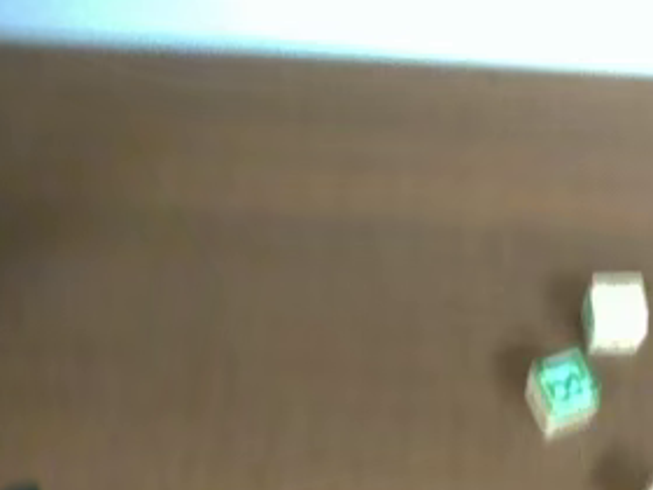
**Question:** Using depth, how far is the spot at 185,150 from the spot at 94,234 in centimeters?
**Answer:** I get 8.8 centimetres.

**Question:** Which one's nearer, the spot at 185,150 or the spot at 66,341?
**Answer:** Pretty sure it's the spot at 66,341.

**Question:** Which one is farther, camera-wise: the spot at 103,87 or the spot at 94,390?
**Answer:** Looks like the spot at 103,87.

**Question:** What's the additional depth of the spot at 572,124 compared with the spot at 96,376 in centimeters?
**Answer:** Around 7.2 centimetres, I think.

**Question:** Give me the depth of the spot at 94,234. Report lengths in centimeters.
**Answer:** About 53.7 centimetres.

